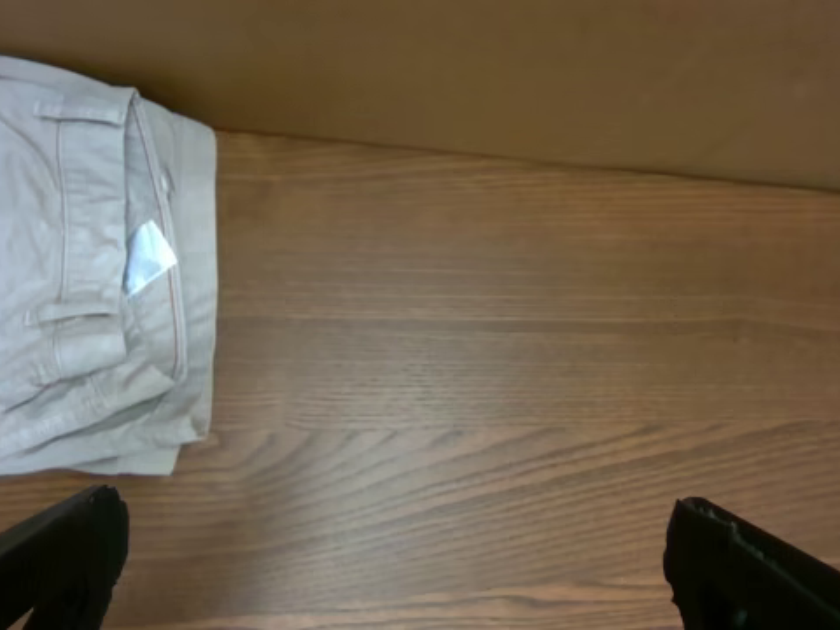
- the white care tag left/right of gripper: left
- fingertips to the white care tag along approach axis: 30.2cm
